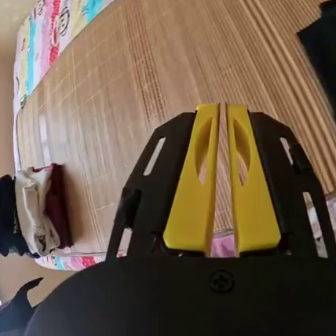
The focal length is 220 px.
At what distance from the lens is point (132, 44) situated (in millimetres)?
496

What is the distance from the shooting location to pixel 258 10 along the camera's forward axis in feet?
0.98

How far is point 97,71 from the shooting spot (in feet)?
1.92

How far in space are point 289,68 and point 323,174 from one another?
0.580 feet

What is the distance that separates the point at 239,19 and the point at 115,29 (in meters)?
0.37

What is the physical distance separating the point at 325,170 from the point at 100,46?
2.122 feet

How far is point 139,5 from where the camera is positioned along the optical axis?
48.0cm

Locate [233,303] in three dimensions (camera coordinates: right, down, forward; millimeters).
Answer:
(13, 33, 48)

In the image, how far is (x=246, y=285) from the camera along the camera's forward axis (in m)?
0.05

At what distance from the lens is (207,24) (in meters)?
0.36

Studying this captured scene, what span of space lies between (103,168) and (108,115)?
138mm

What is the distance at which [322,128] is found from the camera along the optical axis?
266mm

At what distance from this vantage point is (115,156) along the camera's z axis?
55.0cm

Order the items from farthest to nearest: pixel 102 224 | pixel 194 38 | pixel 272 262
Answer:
pixel 102 224 → pixel 194 38 → pixel 272 262

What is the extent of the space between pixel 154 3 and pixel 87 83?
12.14 inches

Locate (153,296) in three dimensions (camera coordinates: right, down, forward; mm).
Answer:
(-5, 32, 53)

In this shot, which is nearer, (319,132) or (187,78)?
(319,132)

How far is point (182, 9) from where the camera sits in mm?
398

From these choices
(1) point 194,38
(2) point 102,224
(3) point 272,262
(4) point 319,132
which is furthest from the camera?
(2) point 102,224

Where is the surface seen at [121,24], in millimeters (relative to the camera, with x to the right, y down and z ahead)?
(-147, -379, 520)

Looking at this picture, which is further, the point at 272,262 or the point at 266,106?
the point at 266,106

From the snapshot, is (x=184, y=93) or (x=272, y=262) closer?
(x=272, y=262)

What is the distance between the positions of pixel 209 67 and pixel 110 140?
31.2 cm
